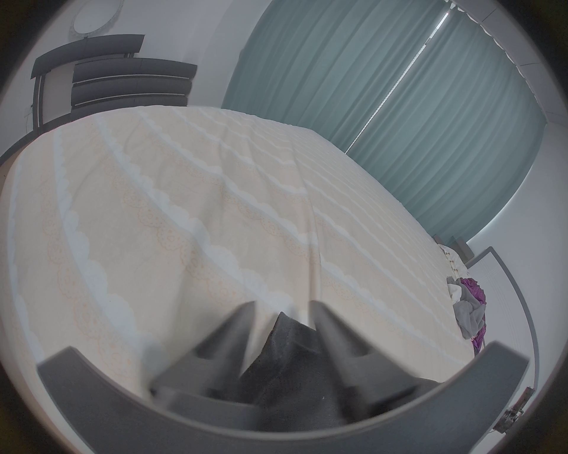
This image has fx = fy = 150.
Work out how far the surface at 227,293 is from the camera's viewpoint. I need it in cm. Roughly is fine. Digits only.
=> 9
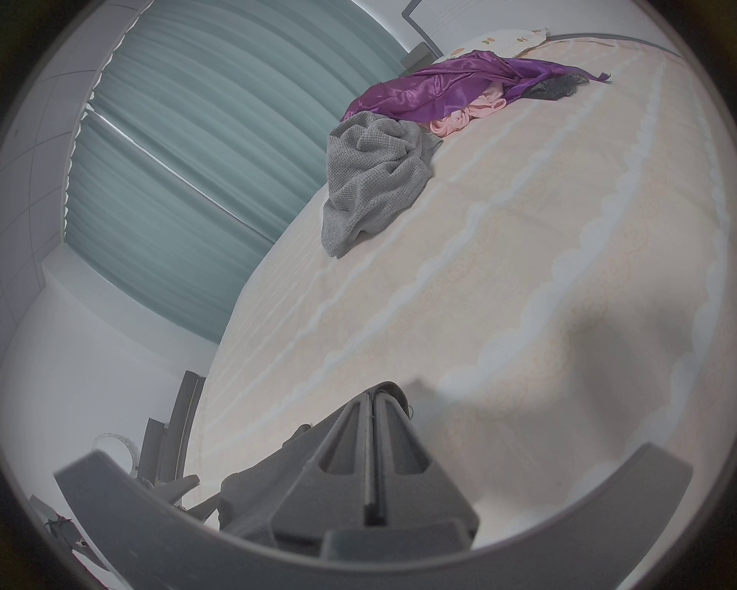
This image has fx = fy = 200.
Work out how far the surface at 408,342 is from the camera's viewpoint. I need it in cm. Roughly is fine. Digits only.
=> 12
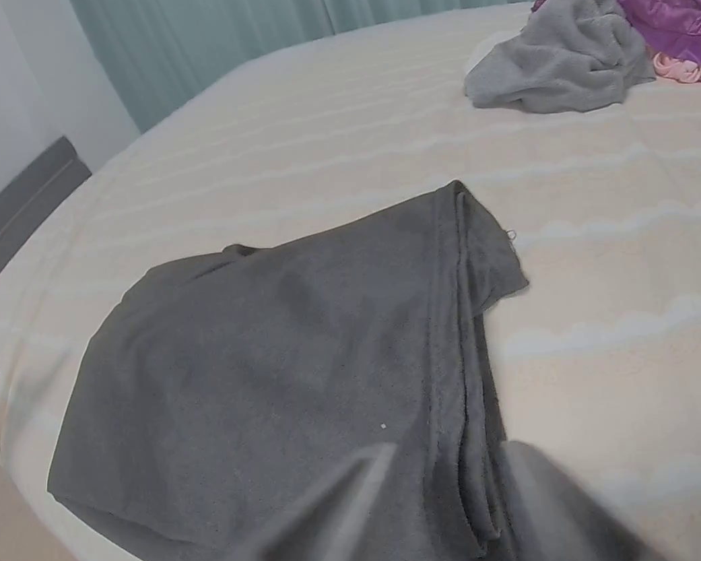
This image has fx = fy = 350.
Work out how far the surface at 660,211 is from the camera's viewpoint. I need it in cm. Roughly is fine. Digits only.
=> 17
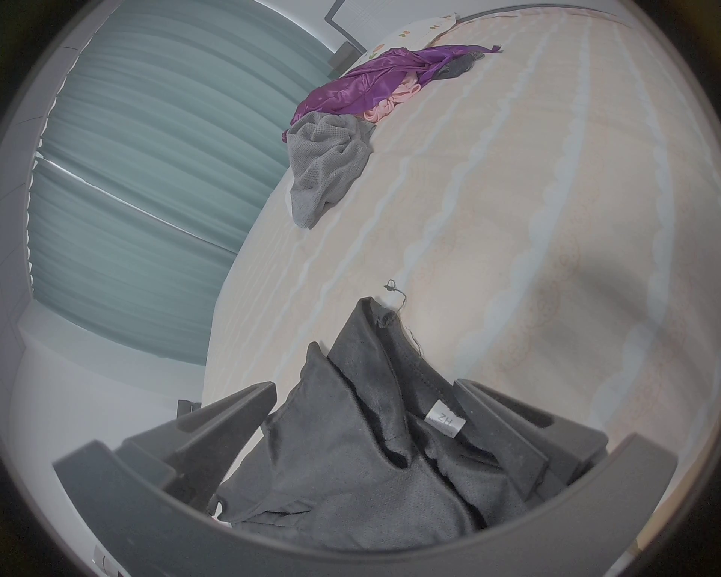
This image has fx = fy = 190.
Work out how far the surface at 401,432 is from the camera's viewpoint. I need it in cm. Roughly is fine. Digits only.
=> 9
